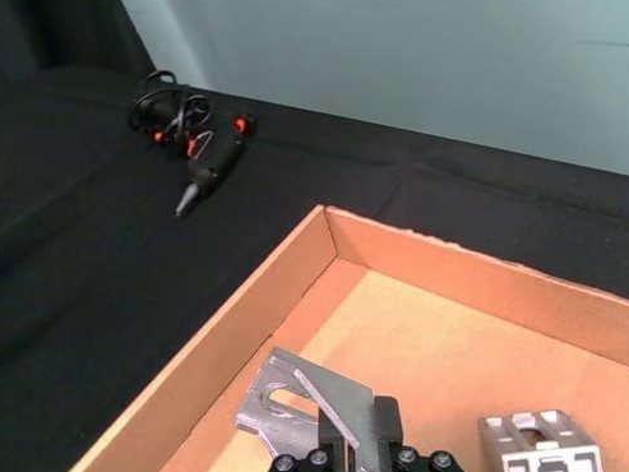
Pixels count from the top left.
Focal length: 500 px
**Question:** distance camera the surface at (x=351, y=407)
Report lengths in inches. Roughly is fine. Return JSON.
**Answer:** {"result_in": 6}

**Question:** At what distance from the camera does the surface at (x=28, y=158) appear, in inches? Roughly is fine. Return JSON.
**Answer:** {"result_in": 20}

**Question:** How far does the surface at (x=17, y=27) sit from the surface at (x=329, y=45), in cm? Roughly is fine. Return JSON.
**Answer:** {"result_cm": 44}

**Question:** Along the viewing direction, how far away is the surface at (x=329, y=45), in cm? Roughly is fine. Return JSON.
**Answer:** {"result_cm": 76}

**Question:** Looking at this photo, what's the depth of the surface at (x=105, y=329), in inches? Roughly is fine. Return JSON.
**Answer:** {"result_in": 12}

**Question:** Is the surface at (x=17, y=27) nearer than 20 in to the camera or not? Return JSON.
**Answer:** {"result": false}

